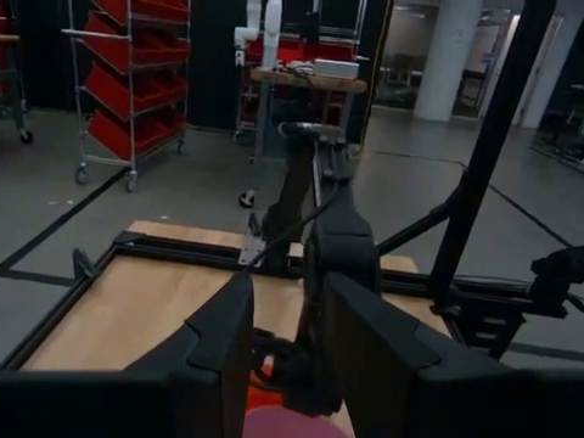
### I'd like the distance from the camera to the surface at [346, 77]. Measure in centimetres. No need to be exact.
266 centimetres

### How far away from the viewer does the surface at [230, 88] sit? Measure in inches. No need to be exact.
169 inches

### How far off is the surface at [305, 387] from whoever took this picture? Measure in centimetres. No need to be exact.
45 centimetres

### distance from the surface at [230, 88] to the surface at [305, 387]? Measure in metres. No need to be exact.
4.23 metres

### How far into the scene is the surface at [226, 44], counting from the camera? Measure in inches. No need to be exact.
160 inches

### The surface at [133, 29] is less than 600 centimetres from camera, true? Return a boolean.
True

